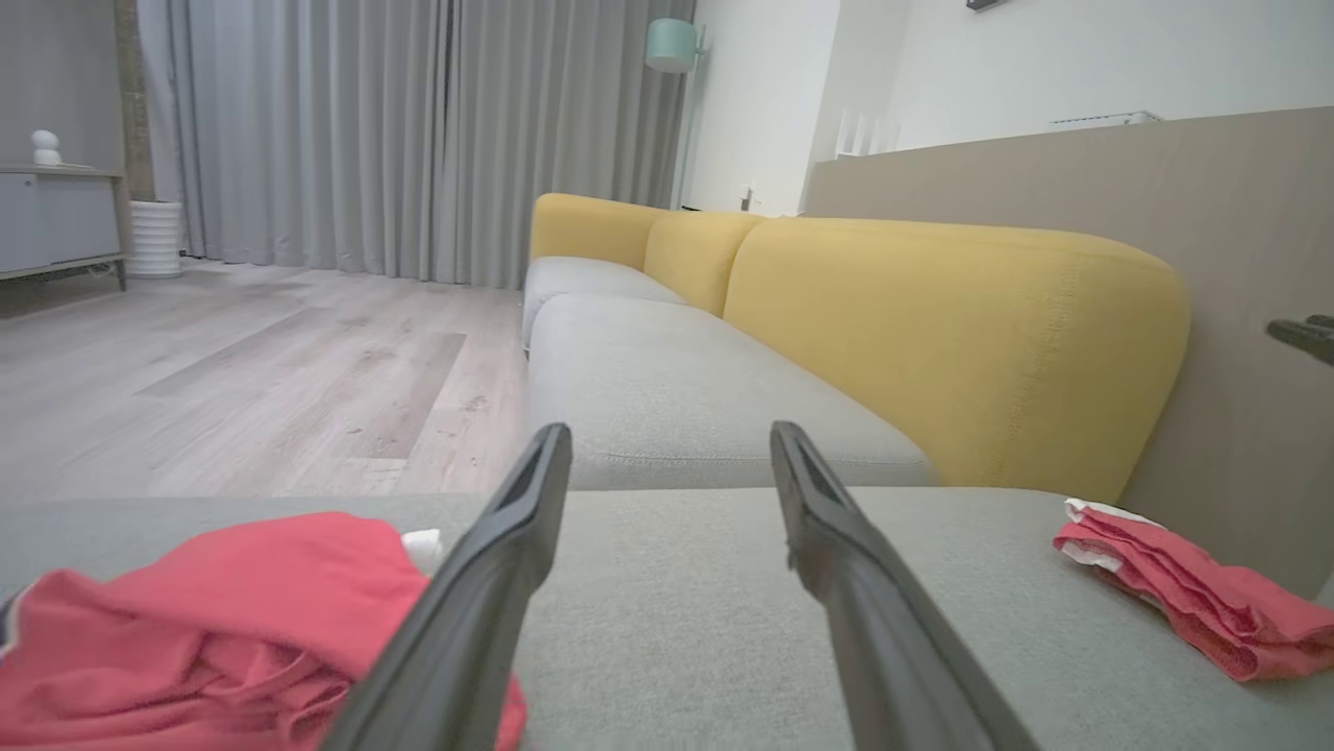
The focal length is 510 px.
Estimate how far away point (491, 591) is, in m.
0.069
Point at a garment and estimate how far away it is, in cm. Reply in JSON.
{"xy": [205, 653], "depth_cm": 16.7}
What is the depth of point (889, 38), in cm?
176.9
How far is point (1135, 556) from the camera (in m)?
0.363
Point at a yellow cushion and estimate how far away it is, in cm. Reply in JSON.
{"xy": [997, 332], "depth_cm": 71.3}
